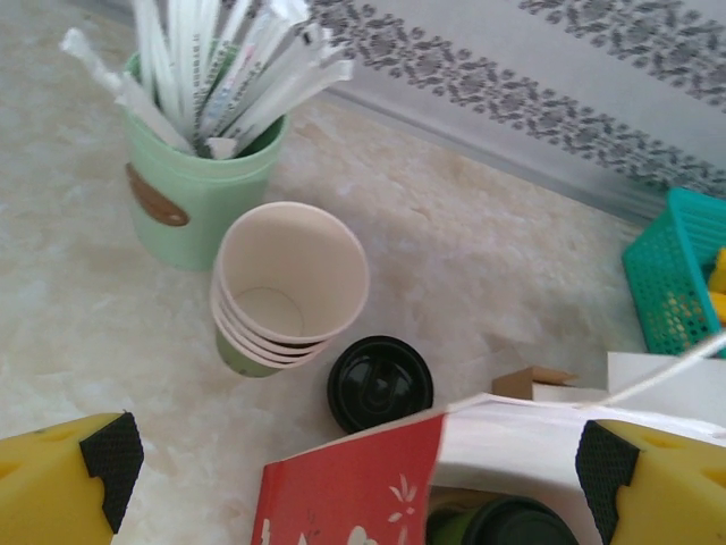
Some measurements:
Which way in the image should the green cup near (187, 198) be dragged so it ends up nearer the black lid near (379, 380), right or left?
Right
Suppose a caption reads 'the green cup appears on the right side of the black lid'. Is the caption in error?
Yes
